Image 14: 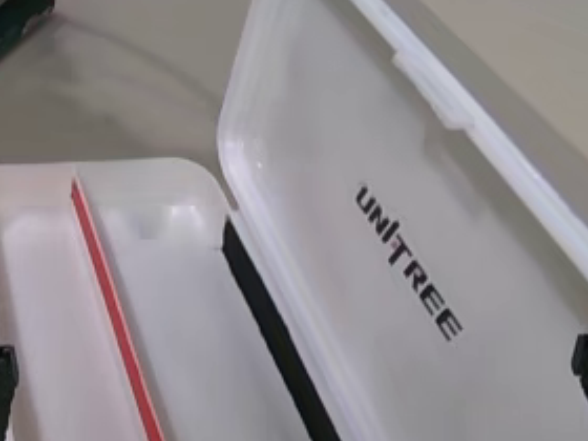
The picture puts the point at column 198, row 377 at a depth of 235 mm.
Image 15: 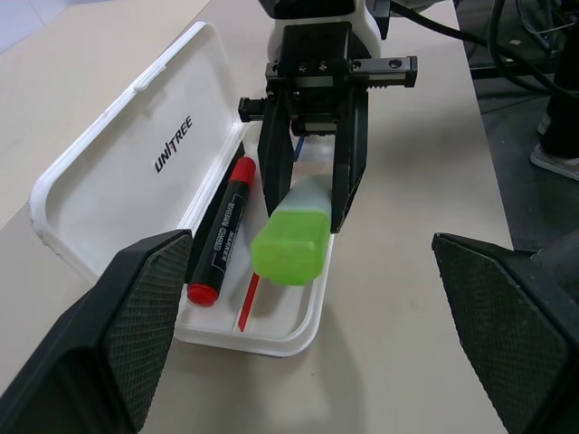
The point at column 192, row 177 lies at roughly 230 mm from the camera.
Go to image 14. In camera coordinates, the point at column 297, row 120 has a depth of 262 mm.
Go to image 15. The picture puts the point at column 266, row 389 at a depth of 167 mm.
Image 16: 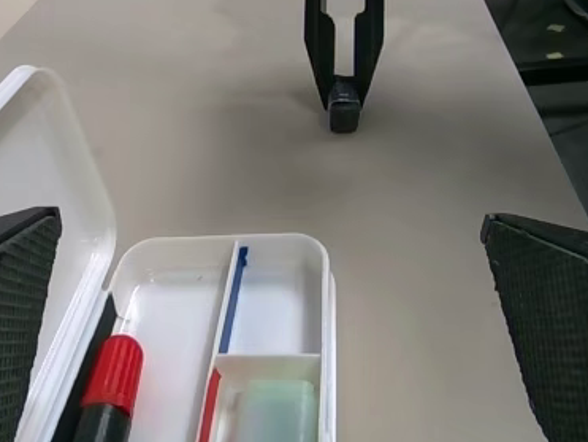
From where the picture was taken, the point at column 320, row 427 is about 182 mm away.
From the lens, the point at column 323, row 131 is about 326 mm away.
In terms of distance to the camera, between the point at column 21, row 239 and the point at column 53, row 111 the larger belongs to the point at column 53, row 111.
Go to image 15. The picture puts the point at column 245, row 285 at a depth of 201 mm.
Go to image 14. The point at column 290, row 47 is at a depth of 267 mm.
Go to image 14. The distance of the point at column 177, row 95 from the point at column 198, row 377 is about 165 mm.
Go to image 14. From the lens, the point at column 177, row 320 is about 251 mm away.
